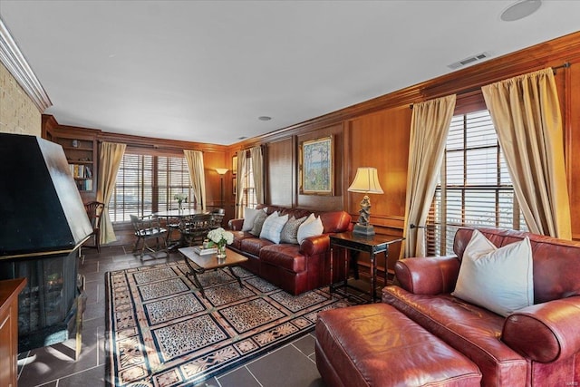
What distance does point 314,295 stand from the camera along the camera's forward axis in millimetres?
3227

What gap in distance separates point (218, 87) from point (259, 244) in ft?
7.17

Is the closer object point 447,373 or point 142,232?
point 447,373

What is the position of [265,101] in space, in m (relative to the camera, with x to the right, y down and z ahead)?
(-0.34, -1.28, 3.58)

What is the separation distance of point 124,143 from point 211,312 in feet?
16.2

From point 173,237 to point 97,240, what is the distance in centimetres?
156

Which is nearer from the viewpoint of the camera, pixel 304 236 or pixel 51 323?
pixel 51 323

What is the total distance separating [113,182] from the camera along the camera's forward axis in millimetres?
5738

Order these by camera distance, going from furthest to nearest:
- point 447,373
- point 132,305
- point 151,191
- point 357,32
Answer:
point 151,191, point 132,305, point 357,32, point 447,373

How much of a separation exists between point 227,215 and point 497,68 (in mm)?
6552

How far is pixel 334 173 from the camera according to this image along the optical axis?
417 centimetres

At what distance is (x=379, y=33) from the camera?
6.57 ft

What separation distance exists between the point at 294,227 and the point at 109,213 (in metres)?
4.59

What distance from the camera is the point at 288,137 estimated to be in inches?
202

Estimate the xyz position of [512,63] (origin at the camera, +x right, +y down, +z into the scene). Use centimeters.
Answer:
(204, -119, 238)

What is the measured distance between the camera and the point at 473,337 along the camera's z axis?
4.71 feet

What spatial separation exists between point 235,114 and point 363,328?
3.64 m

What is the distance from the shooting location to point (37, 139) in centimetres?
212

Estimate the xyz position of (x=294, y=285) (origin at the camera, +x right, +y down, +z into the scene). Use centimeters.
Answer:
(5, 113, 316)

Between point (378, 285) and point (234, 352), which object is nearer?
point (234, 352)

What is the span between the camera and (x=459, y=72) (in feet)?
8.72

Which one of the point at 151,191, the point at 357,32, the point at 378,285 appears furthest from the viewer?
the point at 151,191

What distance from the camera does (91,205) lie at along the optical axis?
17.3 ft
